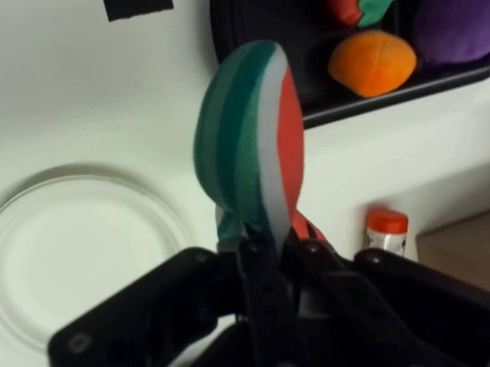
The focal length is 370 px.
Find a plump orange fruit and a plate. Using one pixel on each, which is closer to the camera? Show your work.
Plump orange fruit: pixel (372, 63), depth ≈ 27.3 cm
Plate: pixel (81, 255), depth ≈ 32.1 cm
Compare the depths: 27.3 < 32.1
Answer: plump orange fruit
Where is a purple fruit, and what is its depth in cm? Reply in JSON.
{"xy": [463, 29], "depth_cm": 27.1}
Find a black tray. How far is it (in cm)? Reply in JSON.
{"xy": [231, 25], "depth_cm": 26.8}
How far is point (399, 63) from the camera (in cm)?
27.3
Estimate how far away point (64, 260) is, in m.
0.319
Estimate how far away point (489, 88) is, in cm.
34.7
